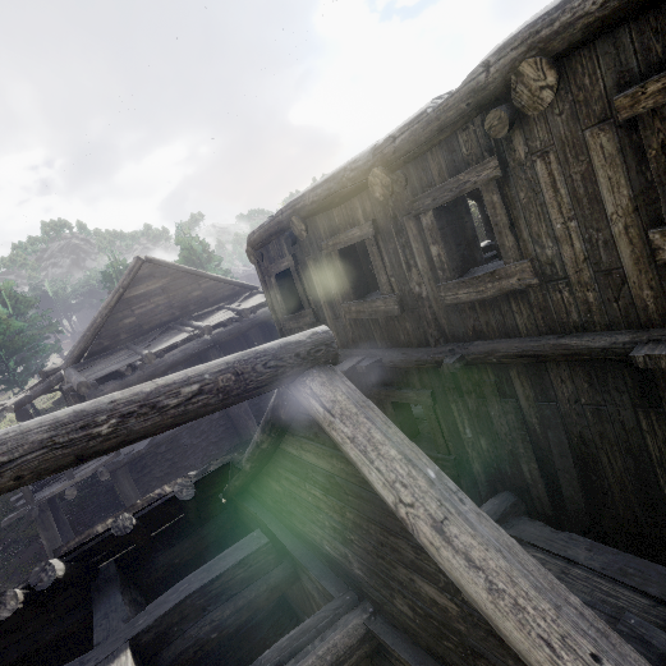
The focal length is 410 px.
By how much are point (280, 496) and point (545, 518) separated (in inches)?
141

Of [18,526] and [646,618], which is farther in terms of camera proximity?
[18,526]

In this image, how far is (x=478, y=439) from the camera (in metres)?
5.98

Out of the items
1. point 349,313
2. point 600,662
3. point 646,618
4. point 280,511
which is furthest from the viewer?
point 349,313

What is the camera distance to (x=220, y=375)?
354cm

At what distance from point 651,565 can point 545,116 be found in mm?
4416

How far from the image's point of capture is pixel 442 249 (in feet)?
17.0

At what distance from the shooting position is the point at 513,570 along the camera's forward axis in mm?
2493

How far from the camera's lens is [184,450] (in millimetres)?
16260

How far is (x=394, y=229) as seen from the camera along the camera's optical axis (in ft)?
18.7

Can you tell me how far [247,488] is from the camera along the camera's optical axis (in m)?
7.15

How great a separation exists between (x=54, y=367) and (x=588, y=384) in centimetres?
2071

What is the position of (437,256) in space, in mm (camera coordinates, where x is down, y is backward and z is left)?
(-986, -5294, -1330)

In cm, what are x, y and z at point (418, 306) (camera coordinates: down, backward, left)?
(-39, -589, -121)

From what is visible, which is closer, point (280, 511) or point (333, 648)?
point (333, 648)

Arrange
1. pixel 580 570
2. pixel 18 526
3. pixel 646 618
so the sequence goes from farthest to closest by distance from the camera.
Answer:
pixel 18 526 → pixel 580 570 → pixel 646 618

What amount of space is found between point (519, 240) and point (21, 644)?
9166 mm

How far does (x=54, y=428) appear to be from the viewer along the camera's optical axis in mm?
2970

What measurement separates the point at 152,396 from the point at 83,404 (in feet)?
1.71

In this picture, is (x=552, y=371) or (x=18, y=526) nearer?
(x=552, y=371)

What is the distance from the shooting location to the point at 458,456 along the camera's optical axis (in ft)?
21.3

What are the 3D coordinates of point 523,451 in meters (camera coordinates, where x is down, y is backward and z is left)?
(1.52, -5.38, -2.43)

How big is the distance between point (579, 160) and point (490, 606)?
3.62 metres
